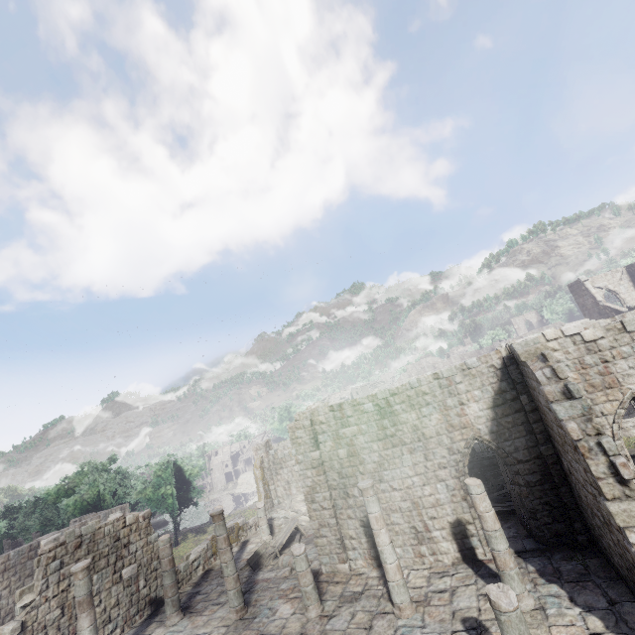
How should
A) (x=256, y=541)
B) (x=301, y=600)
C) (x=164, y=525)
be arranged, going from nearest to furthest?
(x=301, y=600) → (x=256, y=541) → (x=164, y=525)

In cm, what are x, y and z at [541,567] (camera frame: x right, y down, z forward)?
(729, 814, 1035)

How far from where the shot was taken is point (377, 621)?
10211 mm

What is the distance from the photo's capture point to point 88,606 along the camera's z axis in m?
11.4

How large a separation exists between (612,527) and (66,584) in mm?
19171

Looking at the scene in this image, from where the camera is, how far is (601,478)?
7062 mm

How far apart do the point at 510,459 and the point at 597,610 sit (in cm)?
434

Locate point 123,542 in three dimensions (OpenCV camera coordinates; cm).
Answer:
(-945, 1095, 1547)

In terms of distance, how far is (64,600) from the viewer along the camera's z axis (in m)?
12.9

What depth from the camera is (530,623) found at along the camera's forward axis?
27.5ft

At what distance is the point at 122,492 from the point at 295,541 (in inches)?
1178

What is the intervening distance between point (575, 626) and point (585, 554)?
320cm

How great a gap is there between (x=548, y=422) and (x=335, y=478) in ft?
29.0

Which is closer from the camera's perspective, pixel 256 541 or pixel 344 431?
pixel 344 431

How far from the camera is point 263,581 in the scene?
591 inches

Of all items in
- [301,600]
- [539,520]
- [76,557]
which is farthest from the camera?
[76,557]

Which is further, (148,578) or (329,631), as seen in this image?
(148,578)

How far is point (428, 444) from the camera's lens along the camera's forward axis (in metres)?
13.3

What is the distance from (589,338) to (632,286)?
27.2 metres

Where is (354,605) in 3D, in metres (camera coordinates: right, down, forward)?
(1.33, 10.29, 11.34)

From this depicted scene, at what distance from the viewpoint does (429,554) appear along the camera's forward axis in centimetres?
1266

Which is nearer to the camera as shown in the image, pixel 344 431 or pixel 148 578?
pixel 344 431

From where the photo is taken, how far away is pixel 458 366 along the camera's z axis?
13211 mm
